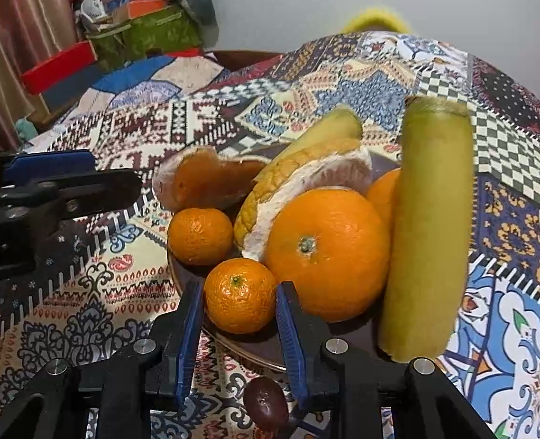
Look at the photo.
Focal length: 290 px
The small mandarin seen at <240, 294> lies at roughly 114 mm from the camera.
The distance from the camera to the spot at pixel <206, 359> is 135 mm.
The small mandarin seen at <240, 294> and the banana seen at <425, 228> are 78 mm apart.
